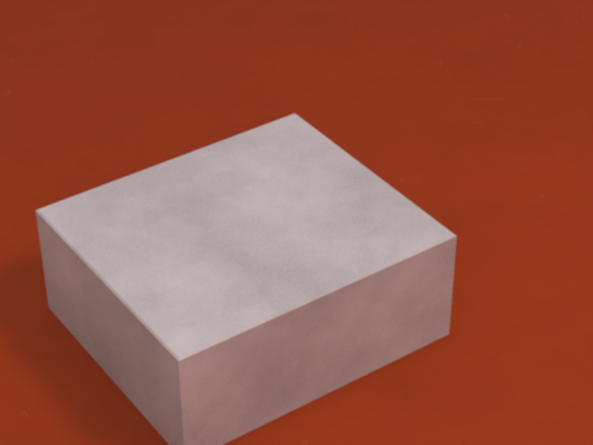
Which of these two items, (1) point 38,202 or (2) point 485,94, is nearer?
(1) point 38,202

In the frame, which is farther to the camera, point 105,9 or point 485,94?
point 105,9

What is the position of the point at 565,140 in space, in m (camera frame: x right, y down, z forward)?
(0.140, -0.043, 0.751)

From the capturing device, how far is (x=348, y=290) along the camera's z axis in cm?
57.1

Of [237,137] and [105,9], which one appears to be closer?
[237,137]

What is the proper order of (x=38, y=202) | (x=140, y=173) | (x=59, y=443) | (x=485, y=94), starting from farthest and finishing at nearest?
1. (x=485, y=94)
2. (x=38, y=202)
3. (x=140, y=173)
4. (x=59, y=443)

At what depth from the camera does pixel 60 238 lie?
0.596 metres

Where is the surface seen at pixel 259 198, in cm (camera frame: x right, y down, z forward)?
(-1.6, -1.0, 61.6)

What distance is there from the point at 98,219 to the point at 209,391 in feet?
0.320

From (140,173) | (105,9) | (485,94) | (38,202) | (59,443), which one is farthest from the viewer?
(105,9)

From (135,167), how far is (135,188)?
112 millimetres

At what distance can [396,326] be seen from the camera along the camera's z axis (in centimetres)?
60.1

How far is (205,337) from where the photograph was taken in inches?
21.37

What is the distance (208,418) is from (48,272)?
11.2 cm

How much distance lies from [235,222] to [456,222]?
13.7 centimetres

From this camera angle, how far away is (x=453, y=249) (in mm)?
598

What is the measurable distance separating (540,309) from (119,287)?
19.3 centimetres

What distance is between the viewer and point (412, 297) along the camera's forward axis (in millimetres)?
598

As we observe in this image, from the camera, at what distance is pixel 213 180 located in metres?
0.627

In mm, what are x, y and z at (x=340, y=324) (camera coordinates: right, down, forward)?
(18, 41, 579)

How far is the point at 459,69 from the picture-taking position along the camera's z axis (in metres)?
0.810

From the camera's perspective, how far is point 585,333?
0.628 meters

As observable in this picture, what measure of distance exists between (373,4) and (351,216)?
29.9 centimetres
